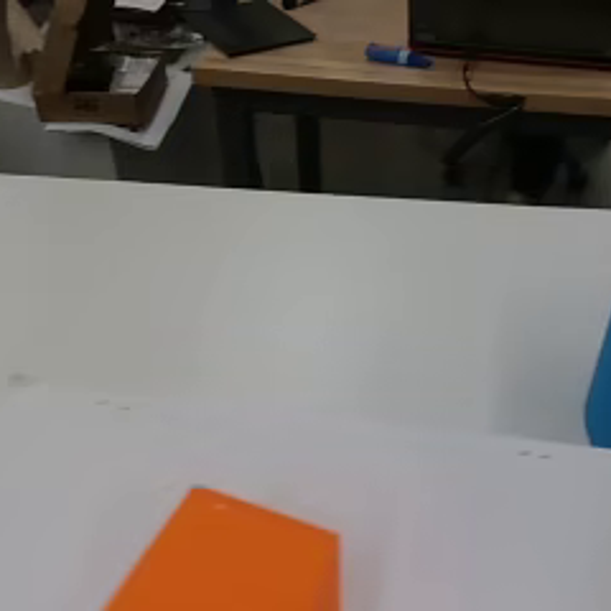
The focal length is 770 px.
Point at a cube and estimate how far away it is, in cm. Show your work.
Location: (230, 561)
Edge pixels: (146, 549), (339, 549)
Span in the image = 339 - 146 = 193 px
True span ≈ 5.8 cm
Distance from the camera = focal length · true span / span in the image = 770 · 5.8 / 193 = 23.1 cm
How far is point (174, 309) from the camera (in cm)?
63.5
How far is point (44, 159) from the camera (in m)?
1.678
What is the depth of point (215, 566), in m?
0.227
